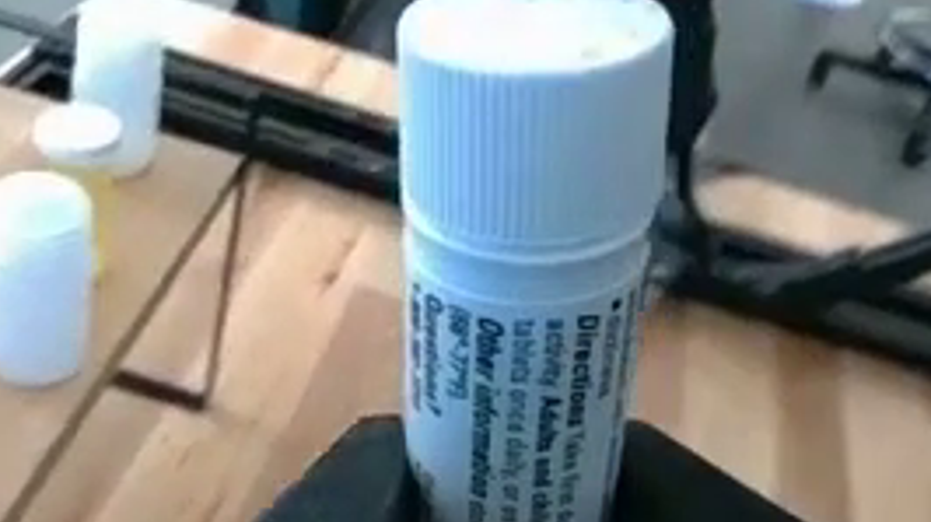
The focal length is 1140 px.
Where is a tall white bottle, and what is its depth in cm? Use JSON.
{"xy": [516, 341], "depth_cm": 8.5}
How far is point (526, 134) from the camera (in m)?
0.076
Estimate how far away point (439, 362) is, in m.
0.089
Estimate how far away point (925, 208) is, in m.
2.569
